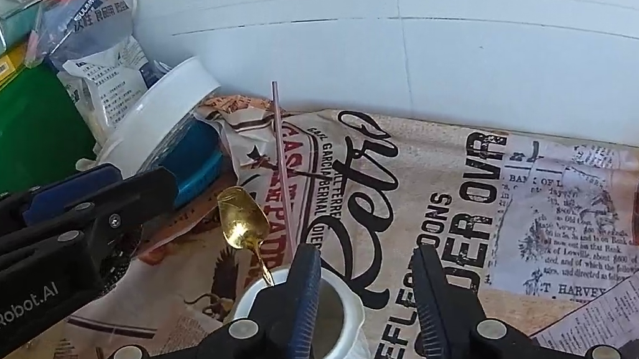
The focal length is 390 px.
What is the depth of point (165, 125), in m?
0.357
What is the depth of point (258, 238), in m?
0.256
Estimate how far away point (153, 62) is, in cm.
52.0
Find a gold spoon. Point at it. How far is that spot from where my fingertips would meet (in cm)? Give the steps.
Where the fingertips would meet: pixel (364, 268), depth ≈ 12.9 cm
Gold spoon: pixel (242, 219), depth ≈ 25.0 cm
Ahead = object depth − fingertip depth = 25.0 − 12.9 = 12.1 cm
Right of the fingertips ≈ -8.1 cm
Down from the fingertips ≈ 0.2 cm
Distance = √(ahead² + right² + down²) = √(12.1² + (-8.1)² + 0.2²) = 14.6 cm
